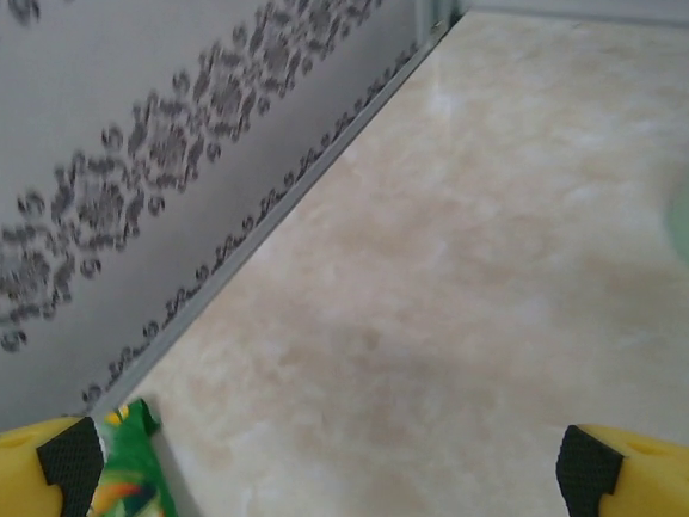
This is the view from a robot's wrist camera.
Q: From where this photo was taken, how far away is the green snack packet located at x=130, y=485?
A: Around 21.5 cm.
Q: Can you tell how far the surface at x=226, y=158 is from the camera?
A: Around 35.7 cm.
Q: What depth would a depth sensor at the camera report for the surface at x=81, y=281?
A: Around 28.7 cm.
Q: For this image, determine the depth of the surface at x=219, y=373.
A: Around 27.4 cm.
